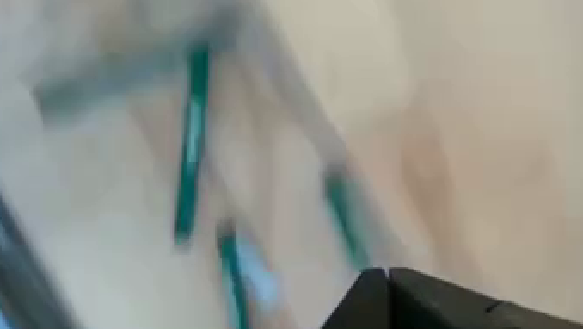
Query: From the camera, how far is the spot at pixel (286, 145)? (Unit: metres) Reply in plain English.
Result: It's about 0.252 m away.
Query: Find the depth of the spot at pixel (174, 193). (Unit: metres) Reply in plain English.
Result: The spot at pixel (174, 193) sits about 0.260 m away.
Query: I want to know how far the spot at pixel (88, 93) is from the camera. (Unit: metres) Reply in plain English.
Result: The depth is 0.249 m.
